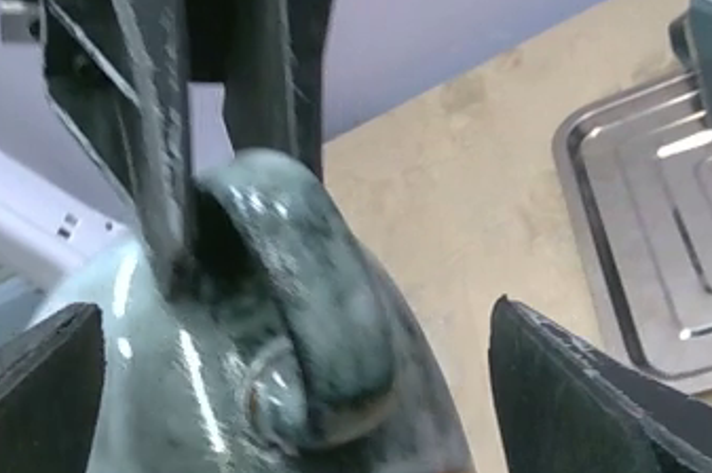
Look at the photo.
I need to know whether the speckled grey mug at <282, 455> is less than 61 millimeters from the hand's fingertips.
A: Yes
B: No
=> A
